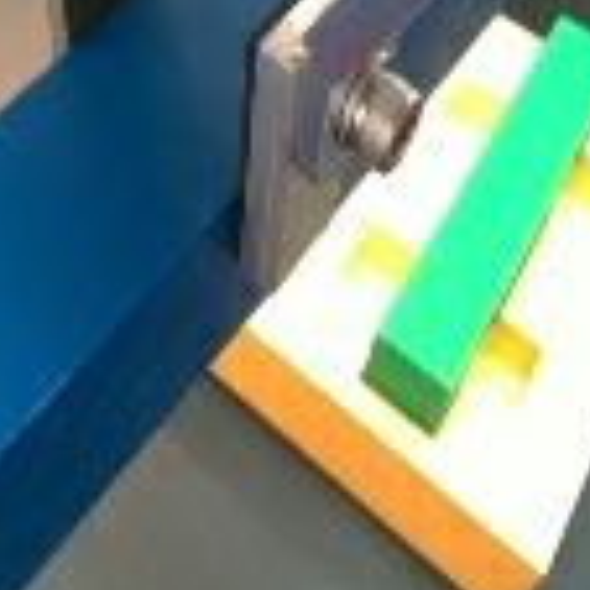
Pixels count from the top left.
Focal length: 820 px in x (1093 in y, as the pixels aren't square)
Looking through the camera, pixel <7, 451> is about 10 centimetres away.
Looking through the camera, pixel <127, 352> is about 12 centimetres away.
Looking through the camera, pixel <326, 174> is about 12 centimetres away.
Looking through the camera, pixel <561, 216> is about 45 centimetres away.
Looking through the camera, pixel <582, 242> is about 44 centimetres away.
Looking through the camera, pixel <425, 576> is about 41 centimetres away.
